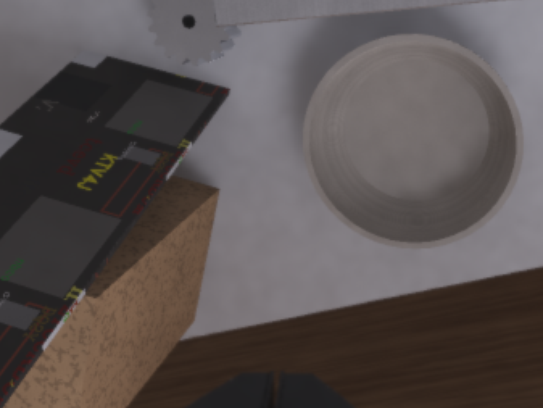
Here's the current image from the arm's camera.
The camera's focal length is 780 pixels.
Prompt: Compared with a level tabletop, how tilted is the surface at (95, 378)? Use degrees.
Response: approx. 90 deg

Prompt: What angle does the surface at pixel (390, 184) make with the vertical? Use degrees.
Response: approx. 89 deg

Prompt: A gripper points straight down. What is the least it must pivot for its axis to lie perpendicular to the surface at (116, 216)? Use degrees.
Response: approx. 70 deg

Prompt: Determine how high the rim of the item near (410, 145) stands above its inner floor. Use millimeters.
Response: approx. 33mm

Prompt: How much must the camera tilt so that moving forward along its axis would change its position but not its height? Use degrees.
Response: approx. 66 deg

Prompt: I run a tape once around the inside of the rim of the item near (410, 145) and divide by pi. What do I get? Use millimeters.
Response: approx. 113mm

